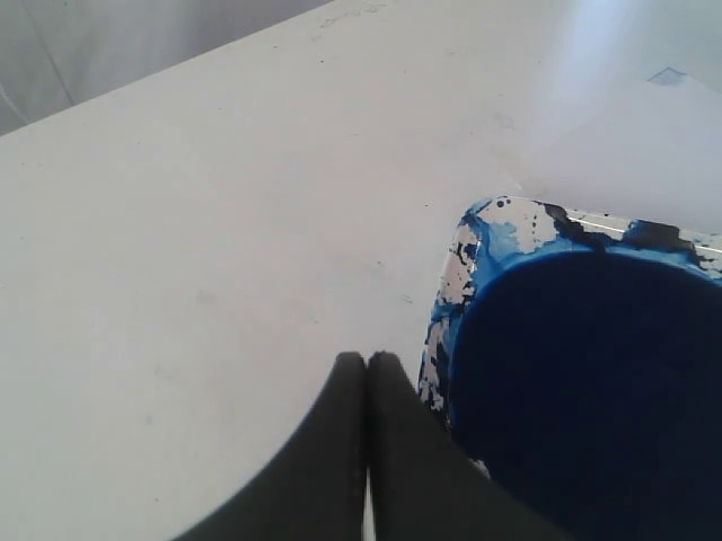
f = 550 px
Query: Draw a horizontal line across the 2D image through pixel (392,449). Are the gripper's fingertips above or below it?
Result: Above.
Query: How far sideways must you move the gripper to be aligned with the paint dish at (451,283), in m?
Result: Right 0.050 m.
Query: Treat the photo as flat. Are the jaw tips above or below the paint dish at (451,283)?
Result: Below.
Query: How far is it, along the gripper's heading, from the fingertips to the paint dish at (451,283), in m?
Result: 0.179 m.
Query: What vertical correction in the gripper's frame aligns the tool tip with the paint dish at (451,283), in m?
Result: Down 0.055 m.
